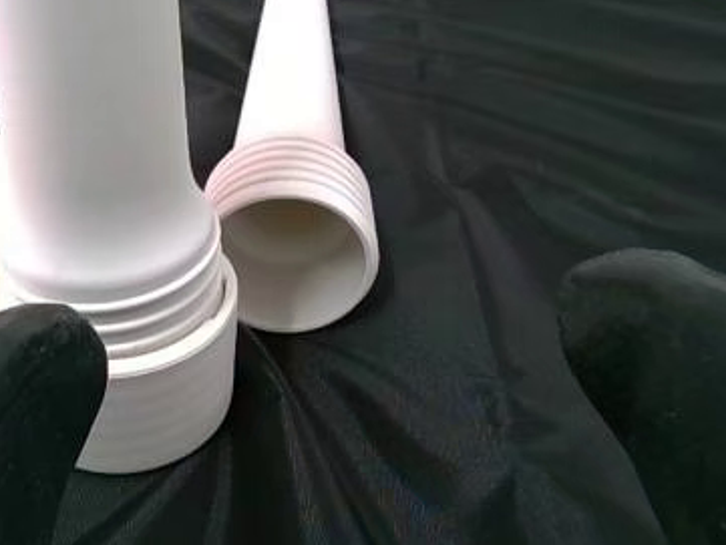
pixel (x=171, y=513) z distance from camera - 6.8 inches
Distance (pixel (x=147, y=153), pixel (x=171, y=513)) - 3.1 inches
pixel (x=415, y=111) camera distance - 13.9 inches
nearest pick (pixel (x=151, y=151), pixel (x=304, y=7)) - Pixel (x=151, y=151)
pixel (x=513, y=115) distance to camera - 14.2 inches
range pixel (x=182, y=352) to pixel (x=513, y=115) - 9.3 inches
